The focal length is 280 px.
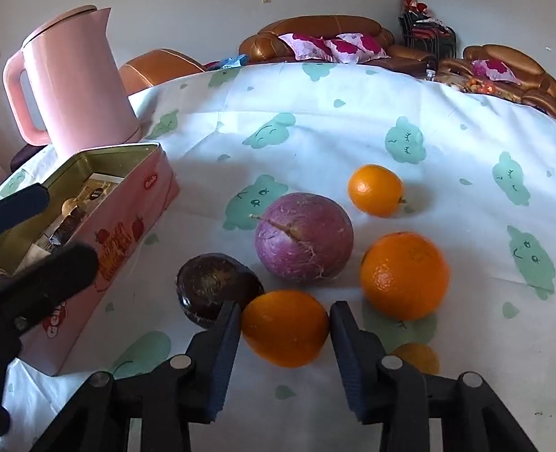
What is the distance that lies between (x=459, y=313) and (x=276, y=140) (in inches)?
9.31

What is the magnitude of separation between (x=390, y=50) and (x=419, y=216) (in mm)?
3377

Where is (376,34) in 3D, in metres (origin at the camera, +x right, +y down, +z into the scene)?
(1.168, -2.319, 2.617)

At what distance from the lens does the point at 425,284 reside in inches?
4.50

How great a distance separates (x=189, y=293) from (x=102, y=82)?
326mm

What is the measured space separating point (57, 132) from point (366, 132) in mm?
397

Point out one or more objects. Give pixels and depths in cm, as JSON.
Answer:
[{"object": "purple round fruit", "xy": [303, 238], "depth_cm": 12.4}, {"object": "small orange", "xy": [376, 190], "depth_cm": 17.7}, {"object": "tiny yellow fruit", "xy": [416, 356], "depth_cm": 9.7}, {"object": "dark brown fruit", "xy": [217, 283], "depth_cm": 13.1}, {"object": "tall pink kettle", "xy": [76, 79], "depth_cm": 24.6}]

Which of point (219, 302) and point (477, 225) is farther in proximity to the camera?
point (477, 225)

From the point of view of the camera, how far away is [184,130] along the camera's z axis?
1.128 feet

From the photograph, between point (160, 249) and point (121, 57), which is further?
point (121, 57)

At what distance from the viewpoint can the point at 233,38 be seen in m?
2.183

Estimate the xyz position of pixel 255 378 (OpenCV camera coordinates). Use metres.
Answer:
(-0.011, 0.072, 0.119)

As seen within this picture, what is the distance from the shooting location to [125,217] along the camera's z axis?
0.594 feet

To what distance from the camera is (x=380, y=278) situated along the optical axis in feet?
0.410

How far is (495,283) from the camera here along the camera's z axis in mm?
133

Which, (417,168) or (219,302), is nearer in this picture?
(219,302)

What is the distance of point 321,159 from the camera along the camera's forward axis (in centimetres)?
25.0

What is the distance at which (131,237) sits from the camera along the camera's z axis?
18.9 cm
